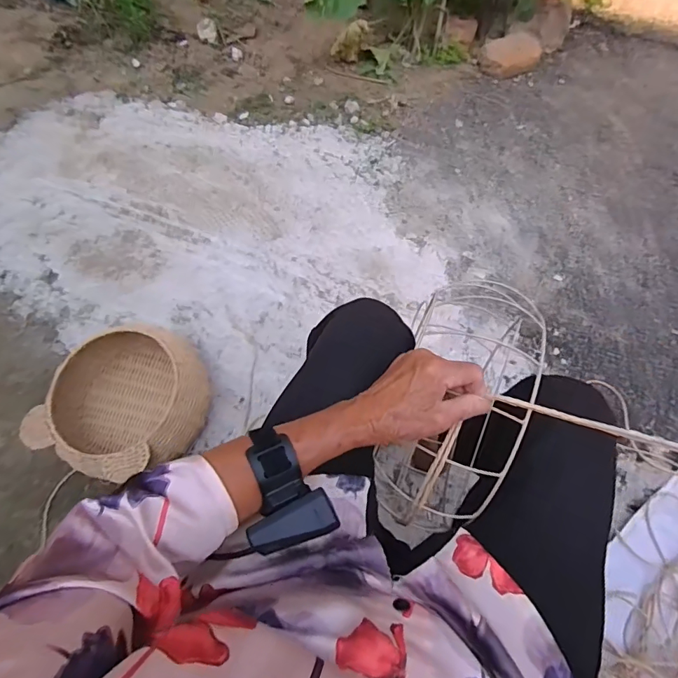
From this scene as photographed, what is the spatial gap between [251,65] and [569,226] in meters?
1.246

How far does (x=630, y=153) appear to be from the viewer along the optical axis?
141.6cm

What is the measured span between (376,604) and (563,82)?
1813 millimetres

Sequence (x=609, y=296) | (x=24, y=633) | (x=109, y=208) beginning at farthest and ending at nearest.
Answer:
1. (x=109, y=208)
2. (x=609, y=296)
3. (x=24, y=633)

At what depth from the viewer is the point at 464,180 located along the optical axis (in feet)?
4.378

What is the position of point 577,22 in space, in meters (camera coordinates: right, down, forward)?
(0.925, -1.229, 1.772)

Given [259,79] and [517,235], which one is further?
[259,79]

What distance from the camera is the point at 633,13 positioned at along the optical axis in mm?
1783

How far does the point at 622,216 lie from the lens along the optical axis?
1288 millimetres

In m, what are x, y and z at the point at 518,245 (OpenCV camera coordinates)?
(0.482, -0.251, 1.226)

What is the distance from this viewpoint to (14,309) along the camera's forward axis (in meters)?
1.119

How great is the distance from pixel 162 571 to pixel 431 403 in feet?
0.783

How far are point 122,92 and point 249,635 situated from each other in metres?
1.823

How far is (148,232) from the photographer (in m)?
1.234

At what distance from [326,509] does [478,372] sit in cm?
17.5

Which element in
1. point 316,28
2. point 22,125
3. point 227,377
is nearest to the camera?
point 227,377

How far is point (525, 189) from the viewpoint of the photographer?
1334 millimetres

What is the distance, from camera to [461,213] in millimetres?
1269

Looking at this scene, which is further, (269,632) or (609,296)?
(609,296)

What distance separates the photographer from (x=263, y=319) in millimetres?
1090

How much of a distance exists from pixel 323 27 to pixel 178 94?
60.5 centimetres

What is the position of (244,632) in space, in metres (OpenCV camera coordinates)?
(-0.055, 0.171, 0.267)
